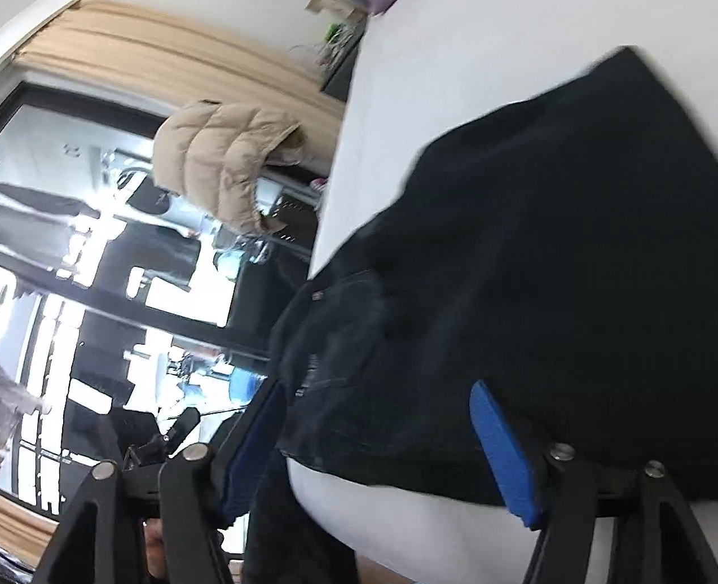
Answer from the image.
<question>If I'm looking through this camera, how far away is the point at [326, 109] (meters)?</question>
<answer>approximately 1.667 meters</answer>
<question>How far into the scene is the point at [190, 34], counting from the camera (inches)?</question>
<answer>approximately 53.9 inches</answer>
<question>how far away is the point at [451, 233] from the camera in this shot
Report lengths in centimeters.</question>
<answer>approximately 23.4 centimeters</answer>
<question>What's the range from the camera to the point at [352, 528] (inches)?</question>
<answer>approximately 9.8 inches</answer>
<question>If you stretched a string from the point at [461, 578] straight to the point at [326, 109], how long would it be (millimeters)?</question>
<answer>approximately 1909 millimeters</answer>
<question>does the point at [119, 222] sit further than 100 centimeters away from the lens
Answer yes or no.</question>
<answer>yes</answer>
